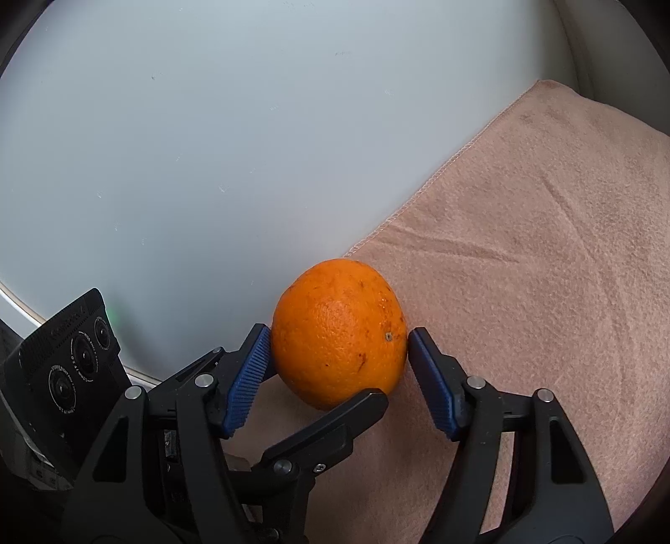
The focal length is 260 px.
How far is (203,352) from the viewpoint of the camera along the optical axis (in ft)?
0.62

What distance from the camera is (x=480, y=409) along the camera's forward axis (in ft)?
0.20

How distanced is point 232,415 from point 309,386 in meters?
0.04

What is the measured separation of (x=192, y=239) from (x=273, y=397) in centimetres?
12.1

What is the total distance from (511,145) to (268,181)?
17.5cm

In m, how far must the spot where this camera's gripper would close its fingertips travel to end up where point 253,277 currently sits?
0.07

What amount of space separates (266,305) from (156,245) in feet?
0.30

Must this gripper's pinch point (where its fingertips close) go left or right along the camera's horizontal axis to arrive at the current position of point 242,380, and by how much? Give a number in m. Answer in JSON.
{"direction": "left", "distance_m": 0.034}

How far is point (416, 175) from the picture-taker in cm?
17.0

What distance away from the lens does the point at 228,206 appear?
135mm

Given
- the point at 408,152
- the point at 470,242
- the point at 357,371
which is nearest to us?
the point at 357,371

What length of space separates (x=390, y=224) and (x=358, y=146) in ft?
0.19

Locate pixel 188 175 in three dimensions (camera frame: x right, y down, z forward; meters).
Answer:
(-0.079, -0.048, 0.116)

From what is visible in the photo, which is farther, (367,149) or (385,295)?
(367,149)

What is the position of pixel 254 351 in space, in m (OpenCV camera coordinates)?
(-0.033, 0.035, 0.096)

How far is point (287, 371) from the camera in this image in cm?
10.3

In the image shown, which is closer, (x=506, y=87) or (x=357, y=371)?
(x=357, y=371)

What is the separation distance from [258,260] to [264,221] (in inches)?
1.11

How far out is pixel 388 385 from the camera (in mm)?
104

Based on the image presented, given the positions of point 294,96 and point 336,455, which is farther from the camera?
point 294,96

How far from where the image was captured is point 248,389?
84 millimetres

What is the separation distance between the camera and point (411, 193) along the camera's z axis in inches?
6.97

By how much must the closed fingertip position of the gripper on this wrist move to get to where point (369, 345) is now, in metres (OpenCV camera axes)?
(0.012, -0.005, -0.031)

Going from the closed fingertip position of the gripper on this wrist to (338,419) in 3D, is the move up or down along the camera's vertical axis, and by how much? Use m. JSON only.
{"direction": "down", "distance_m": 0.020}

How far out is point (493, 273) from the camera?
0.12m

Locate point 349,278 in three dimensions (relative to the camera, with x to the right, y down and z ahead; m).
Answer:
(0.005, 0.006, 0.110)

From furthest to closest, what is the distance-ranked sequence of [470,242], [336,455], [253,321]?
[253,321], [470,242], [336,455]
